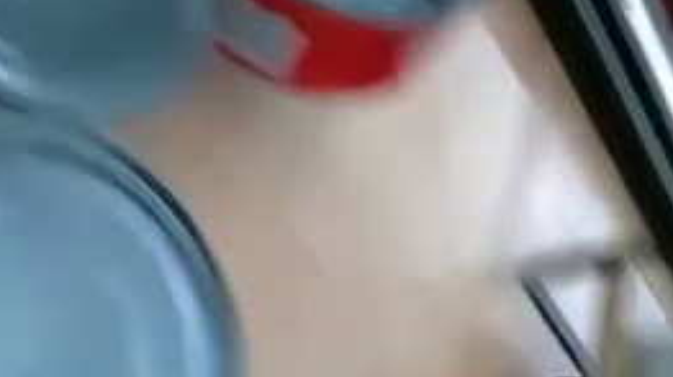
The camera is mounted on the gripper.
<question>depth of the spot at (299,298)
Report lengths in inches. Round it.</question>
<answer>9 inches</answer>
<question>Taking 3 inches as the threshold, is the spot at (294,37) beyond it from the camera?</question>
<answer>yes</answer>
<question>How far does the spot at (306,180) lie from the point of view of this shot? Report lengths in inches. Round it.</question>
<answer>10 inches</answer>
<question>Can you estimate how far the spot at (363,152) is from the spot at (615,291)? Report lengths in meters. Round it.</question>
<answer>0.12 meters</answer>
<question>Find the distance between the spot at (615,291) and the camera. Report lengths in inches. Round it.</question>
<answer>13 inches</answer>
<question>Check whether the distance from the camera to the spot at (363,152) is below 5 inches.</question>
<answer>no</answer>
